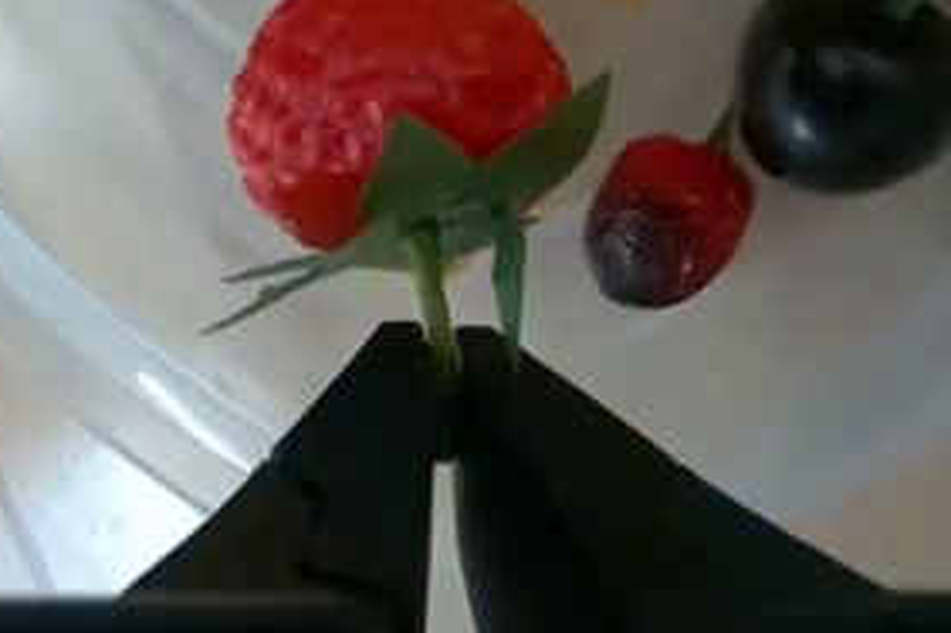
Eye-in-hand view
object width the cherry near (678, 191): 0.8 in
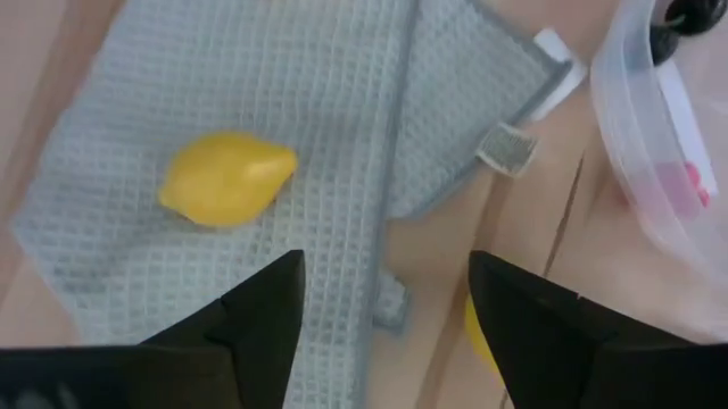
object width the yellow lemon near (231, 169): 1.8 in
